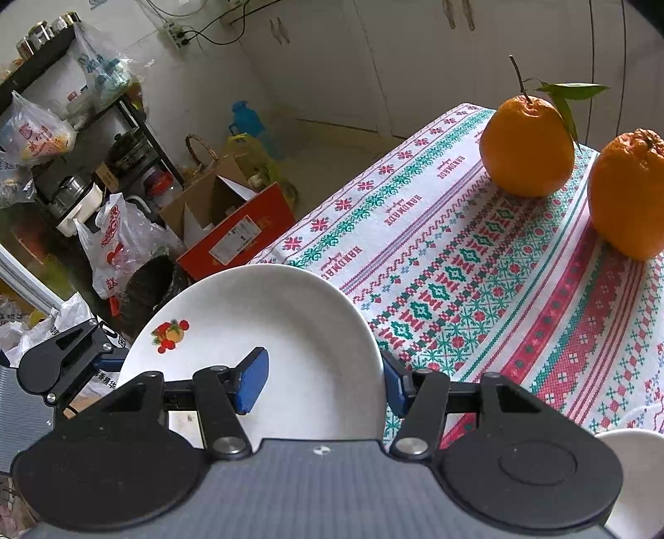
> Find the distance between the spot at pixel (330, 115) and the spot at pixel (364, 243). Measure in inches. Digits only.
51.6
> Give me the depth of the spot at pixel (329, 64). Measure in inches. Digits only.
40.4
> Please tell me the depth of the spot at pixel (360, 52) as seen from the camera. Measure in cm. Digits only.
87.8
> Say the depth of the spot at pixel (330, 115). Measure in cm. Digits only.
129.2
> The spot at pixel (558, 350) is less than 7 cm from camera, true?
no
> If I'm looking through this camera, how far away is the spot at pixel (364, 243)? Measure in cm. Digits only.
22.8
